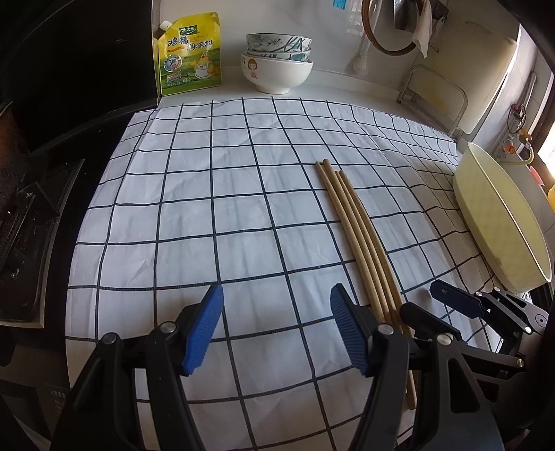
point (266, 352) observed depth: 11.8cm
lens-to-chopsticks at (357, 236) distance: 17.4cm
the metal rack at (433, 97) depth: 38.8cm
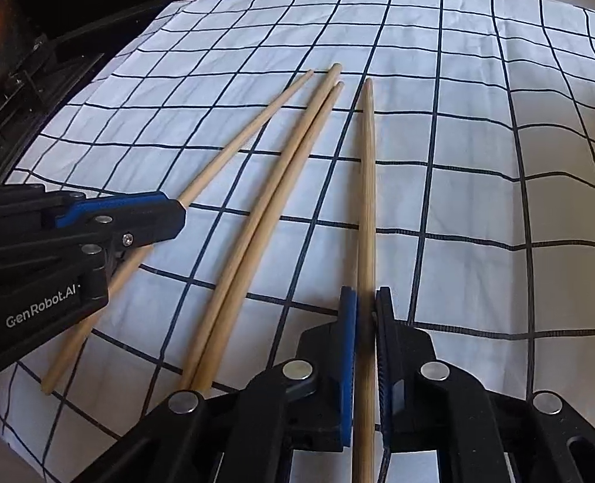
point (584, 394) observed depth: 8.9cm
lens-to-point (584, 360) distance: 9.4cm
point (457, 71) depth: 19.8cm
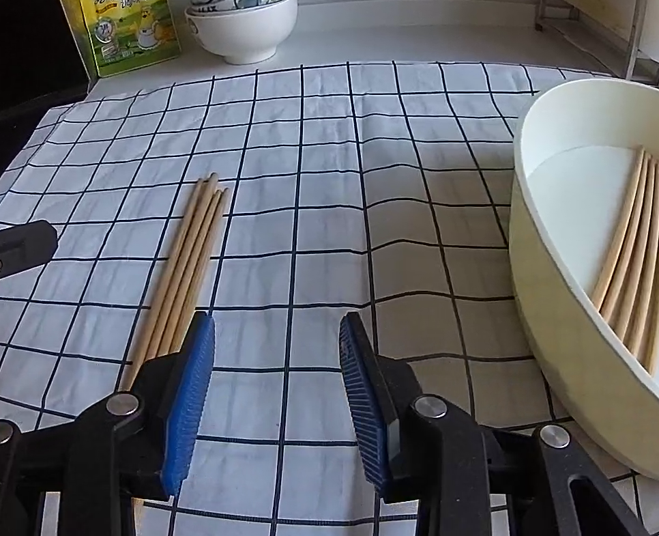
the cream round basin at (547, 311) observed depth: 16.8cm
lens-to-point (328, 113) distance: 36.5cm
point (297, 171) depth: 31.4cm
